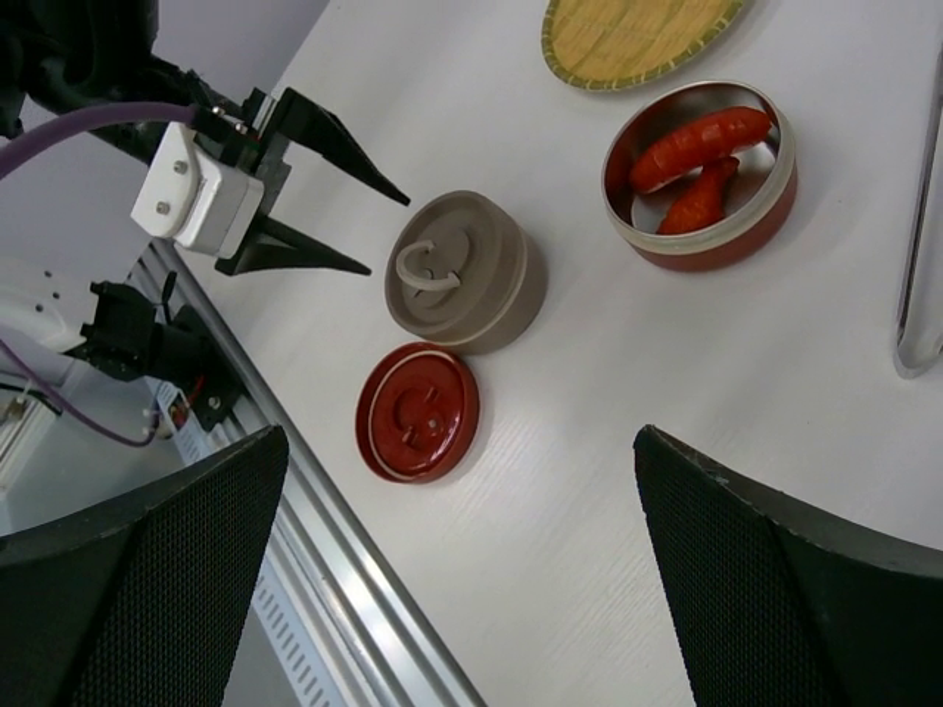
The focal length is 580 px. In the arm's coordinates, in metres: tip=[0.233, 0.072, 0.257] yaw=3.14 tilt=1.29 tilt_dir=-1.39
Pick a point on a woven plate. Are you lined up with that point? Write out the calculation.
Woven plate: at (604, 44)
Spot straight below the gripper: (683, 517)
Error right in the image: about -0.010 m
Error up in the image: about 0.378 m
Image right, in the arm's axes = (cos(yaw), sin(yaw)) = (cos(3.14), sin(3.14)) = (-1.000, 0.002)
Image up, in the arm's axes = (-sin(yaw), cos(yaw)) = (-0.002, -1.000)
Move = error right * image right + error up * image up = -0.010 * (-1.000, 0.002) + 0.378 * (-0.002, -1.000) = (0.009, -0.378) m
New position = tip + move = (0.233, 0.072) + (0.009, -0.378) = (0.242, -0.306) m
Length of the move = sqrt(0.009^2 + (-0.378)^2) = 0.378 m
Lined up (within 0.02 m)? 0.378 >= 0.02, so no
